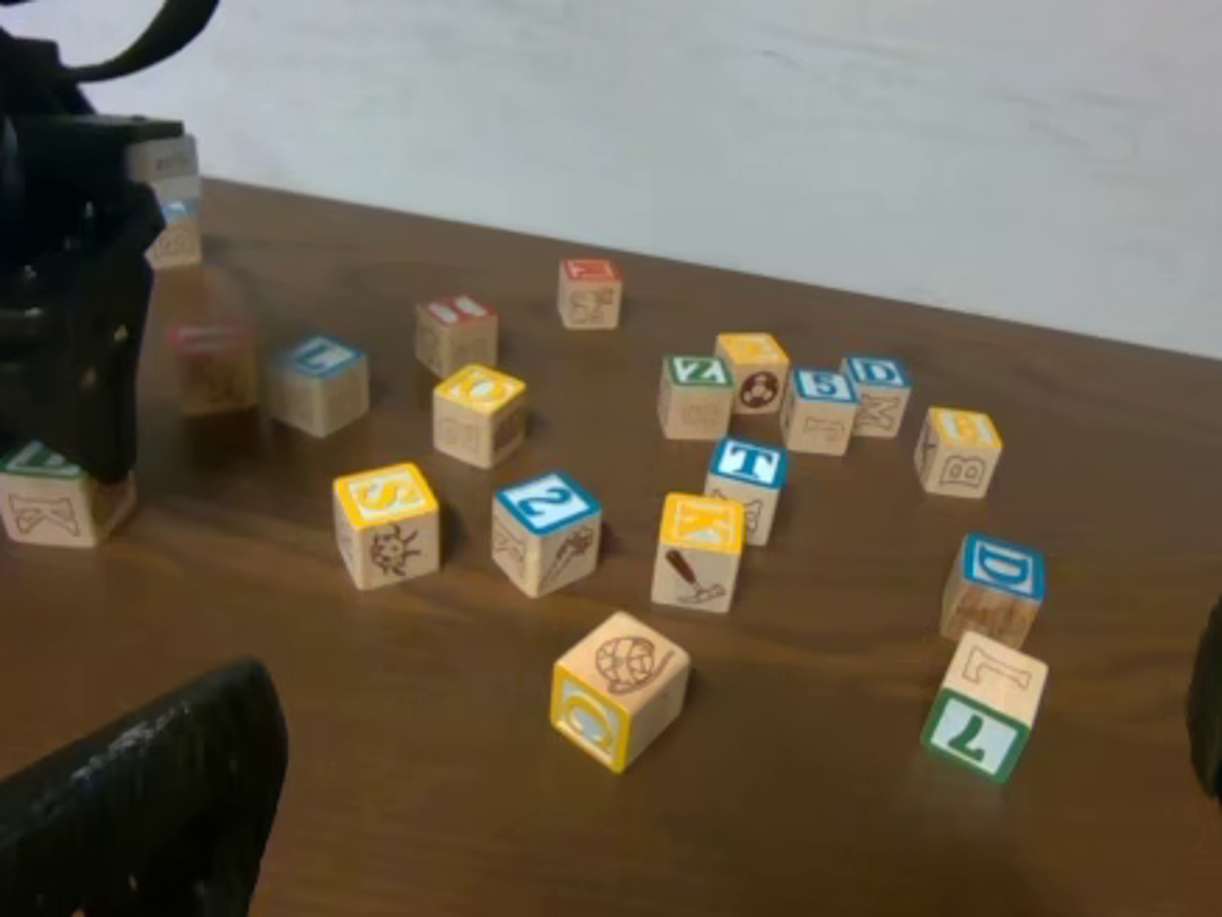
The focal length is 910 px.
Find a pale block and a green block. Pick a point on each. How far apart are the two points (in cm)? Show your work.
Pale block: pixel (384, 501), depth ≈ 31.8 cm
Green block: pixel (974, 736), depth ≈ 29.4 cm
Offset in the image plane ≈ 21.4 cm
Depth offset = 31.8 - 29.4 = 2.4 cm
Total distance = √(offset in the image plane² + depth offset²) = √(21.4² + 2.4²) = 21.5 cm
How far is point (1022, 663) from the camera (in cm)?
30.1
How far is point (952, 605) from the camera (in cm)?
34.5
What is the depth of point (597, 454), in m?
0.417
